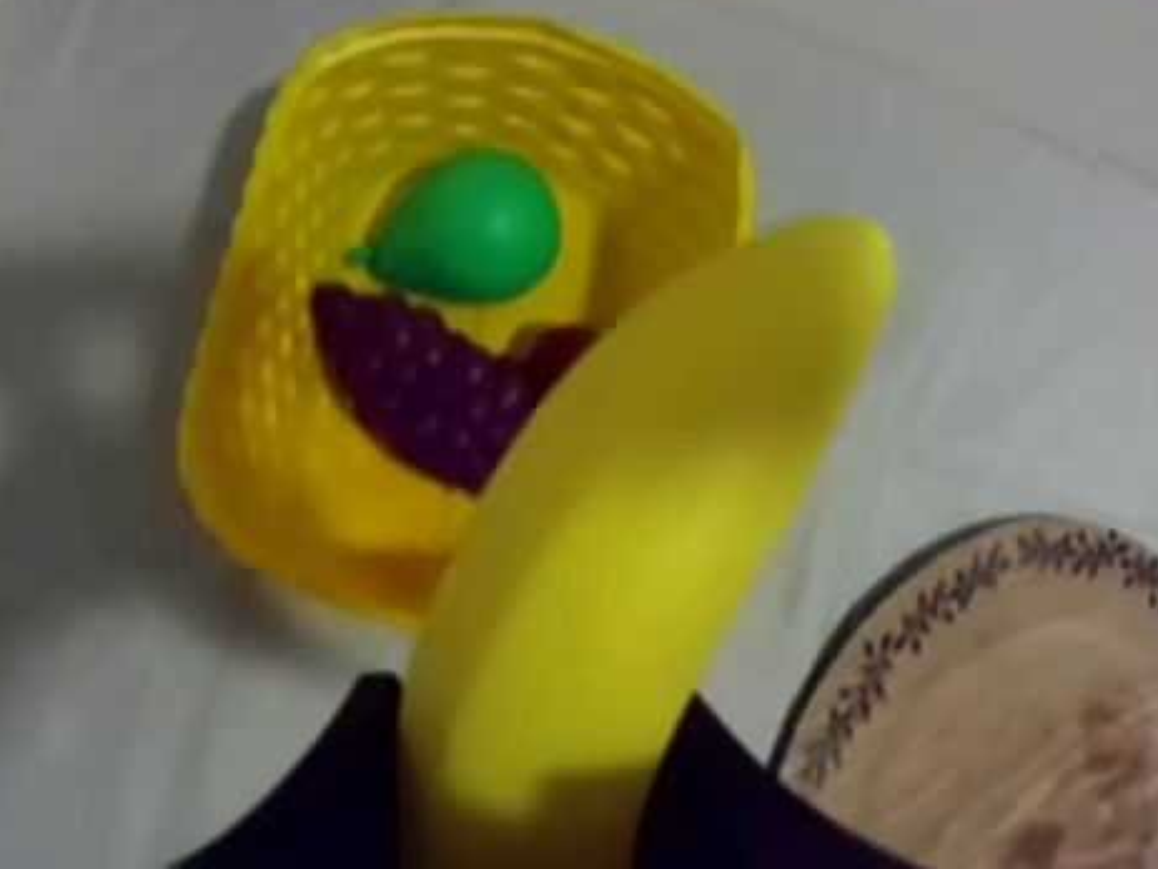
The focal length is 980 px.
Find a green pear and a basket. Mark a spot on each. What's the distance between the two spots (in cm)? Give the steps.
Green pear: pixel (469, 224), depth ≈ 41.4 cm
Basket: pixel (249, 354), depth ≈ 37.1 cm
Difference across the image ≈ 10.3 cm
Depth difference = 41.4 − 37.1 = 4.3 cm
Total distance = √(difference across the image² + depth difference²) = √(10.3² + 4.3²) = 11.2 cm
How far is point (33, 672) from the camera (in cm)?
41.7
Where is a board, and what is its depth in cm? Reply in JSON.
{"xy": [1033, 702], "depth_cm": 43.6}
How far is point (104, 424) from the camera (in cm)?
44.2
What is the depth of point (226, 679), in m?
0.42
